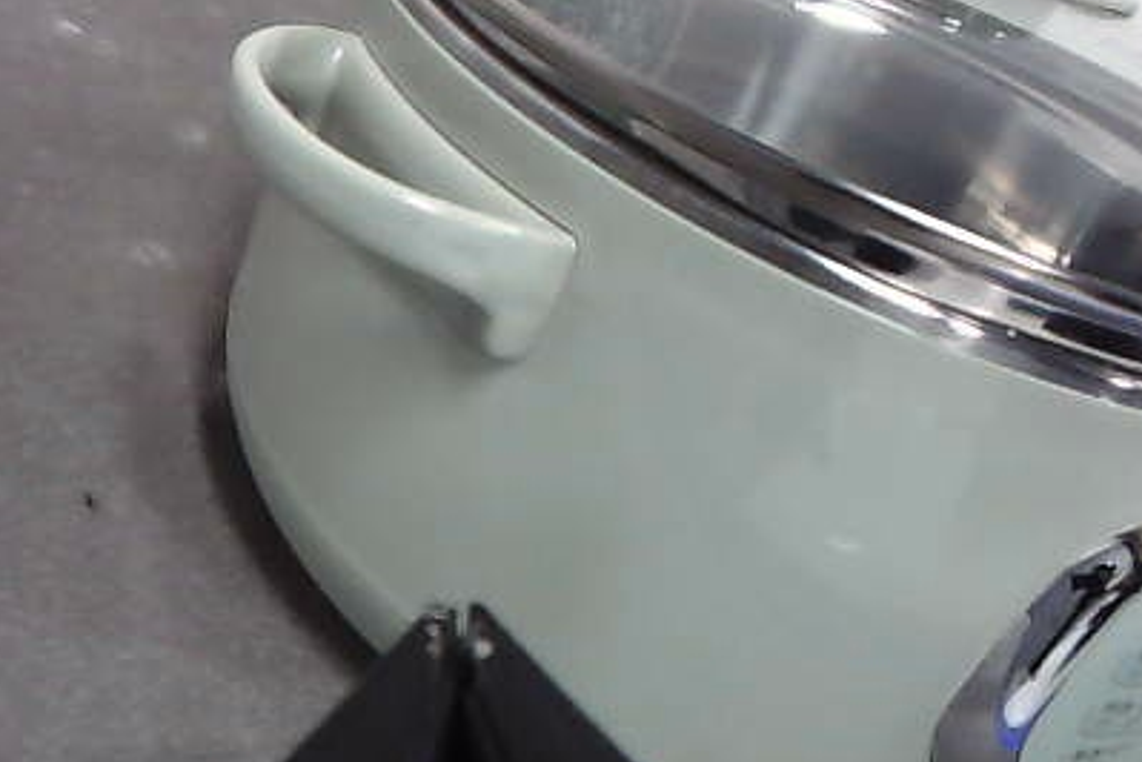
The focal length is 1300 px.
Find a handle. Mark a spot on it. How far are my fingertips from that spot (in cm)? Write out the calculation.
Where the fingertips would meet: pixel (455, 648), depth ≈ 13.3 cm
Handle: pixel (508, 267), depth ≈ 19.9 cm
Forward = object depth - fingertip depth = 19.9 - 13.3 = 6.6 cm
Right of the fingertips ≈ 0.8 cm
Down from the fingertips ≈ -4.5 cm
Distance = sqrt(forward^2 + right^2 + down^2) = sqrt(6.6^2 + 0.8^2 + (-4.5)^2) = 8.0 cm
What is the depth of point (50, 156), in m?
0.411
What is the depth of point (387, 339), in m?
0.235
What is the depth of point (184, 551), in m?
0.294
